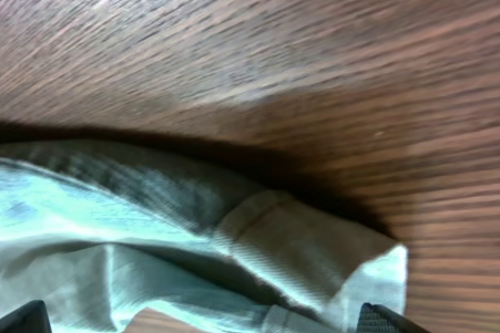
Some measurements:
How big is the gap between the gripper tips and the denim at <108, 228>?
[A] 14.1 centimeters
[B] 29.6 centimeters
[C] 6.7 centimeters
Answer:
[C] 6.7 centimeters
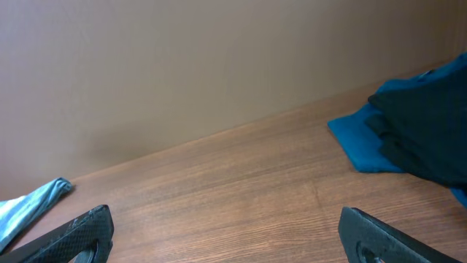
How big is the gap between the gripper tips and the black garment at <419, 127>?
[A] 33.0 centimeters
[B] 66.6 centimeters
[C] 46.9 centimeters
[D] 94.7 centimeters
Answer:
[A] 33.0 centimeters
